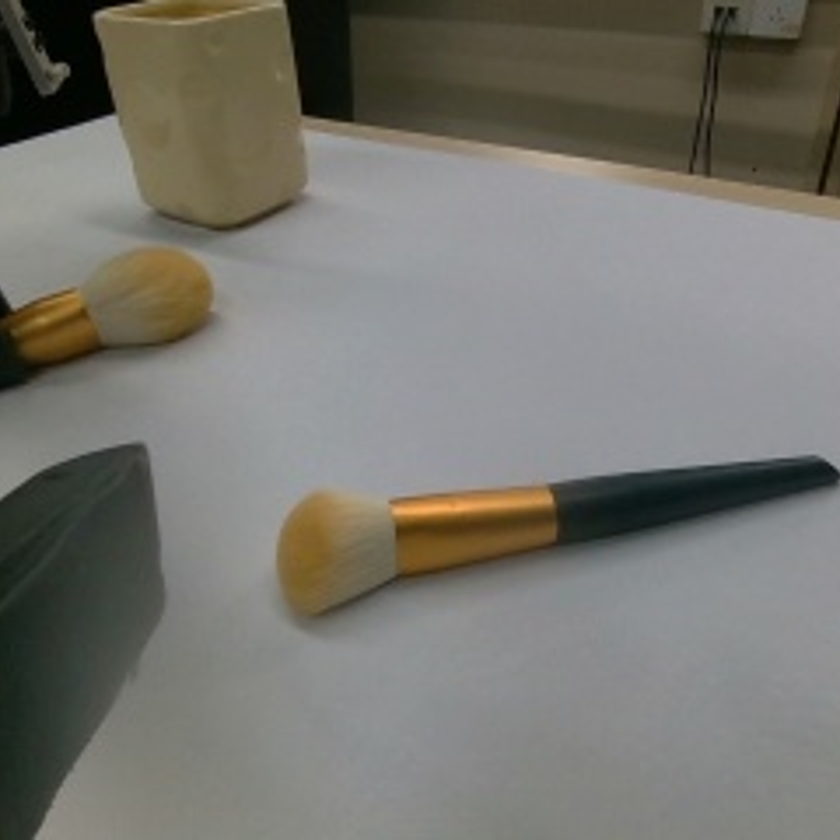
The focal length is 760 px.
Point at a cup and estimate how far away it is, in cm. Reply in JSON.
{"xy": [197, 54], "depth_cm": 37.4}
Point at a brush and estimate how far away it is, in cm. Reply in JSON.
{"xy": [358, 540], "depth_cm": 19.8}
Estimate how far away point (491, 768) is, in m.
0.168
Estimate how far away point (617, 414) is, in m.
0.274
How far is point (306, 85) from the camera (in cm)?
131.1
